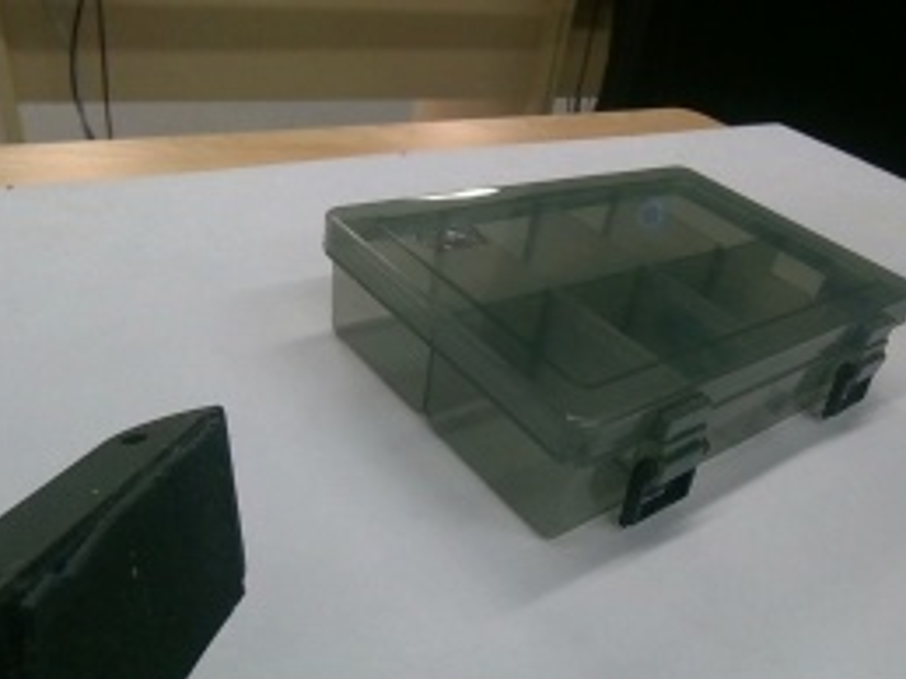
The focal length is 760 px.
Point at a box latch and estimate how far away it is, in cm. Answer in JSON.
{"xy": [662, 474], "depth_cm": 21.9}
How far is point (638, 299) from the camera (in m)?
0.28
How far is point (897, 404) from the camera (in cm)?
32.6
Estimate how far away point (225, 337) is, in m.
0.27
